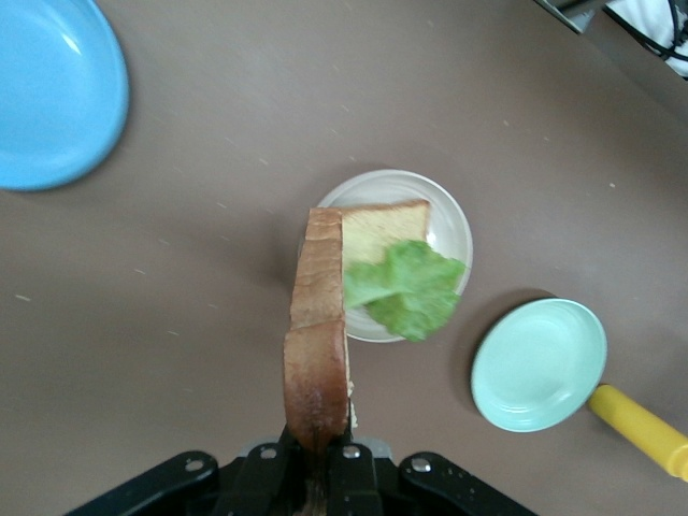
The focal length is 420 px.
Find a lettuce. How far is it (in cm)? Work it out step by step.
Pixel: (406, 292)
Edge pixels: (381, 323), (425, 243)
Span in pixels = sqrt((425 - 381)**2 + (323 - 243)**2) = 91 px
True span ~ 10.3 cm
Distance = focal length * true span / span in pixels = 420 * 10.3 / 91 = 47.5 cm
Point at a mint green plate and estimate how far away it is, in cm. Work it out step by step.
Pixel: (539, 366)
Edge pixels: (485, 418), (592, 311)
Span in pixels = sqrt((592 - 485)**2 + (418 - 311)**2) = 151 px
True span ~ 20.0 cm
Distance = focal length * true span / span in pixels = 420 * 20.0 / 151 = 55.6 cm
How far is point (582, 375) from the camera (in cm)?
58.4
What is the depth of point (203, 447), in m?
0.506
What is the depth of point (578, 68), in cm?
47.7
